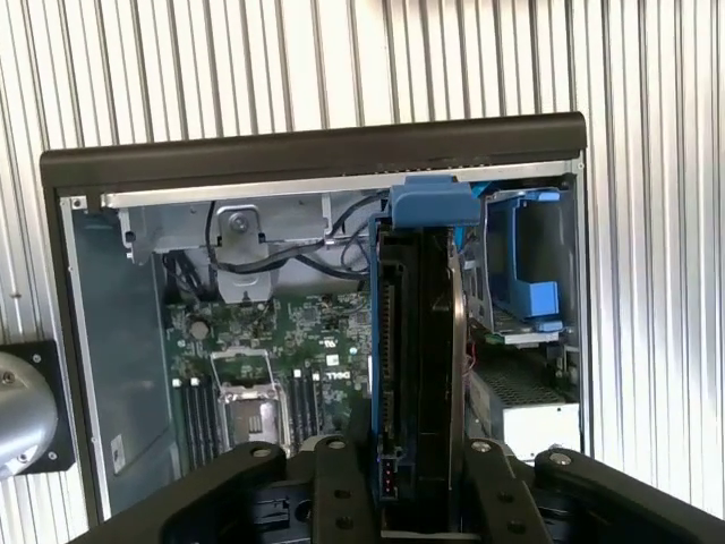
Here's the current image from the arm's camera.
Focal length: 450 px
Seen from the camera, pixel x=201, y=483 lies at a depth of 9.6 cm.
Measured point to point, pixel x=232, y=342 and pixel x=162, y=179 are 22.2 cm apart.
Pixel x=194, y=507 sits 9.0 cm from the camera.
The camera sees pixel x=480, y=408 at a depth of 42.8 cm.
